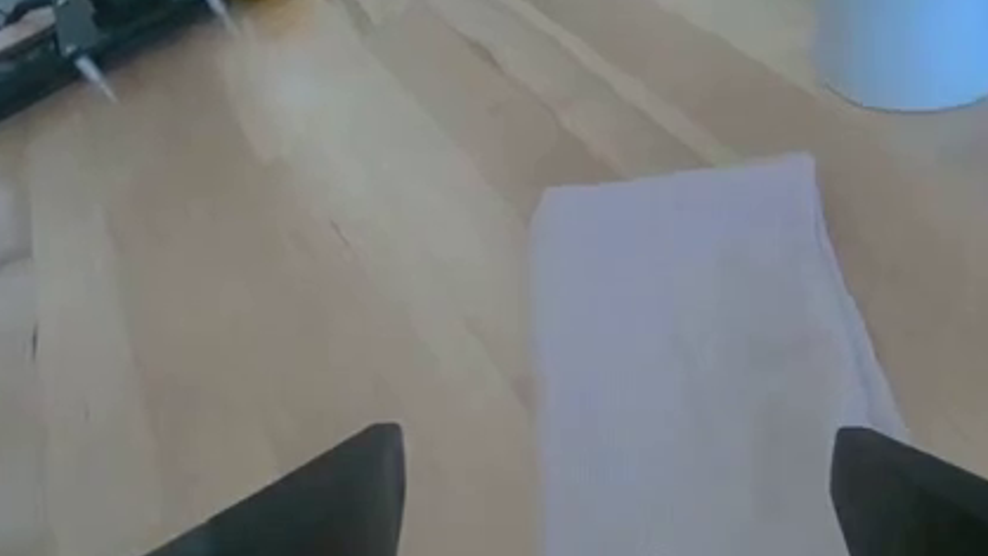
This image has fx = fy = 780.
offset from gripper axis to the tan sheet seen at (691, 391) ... right: 3.1cm, then down: 5.1cm
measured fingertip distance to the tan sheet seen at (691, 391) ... 15.4cm
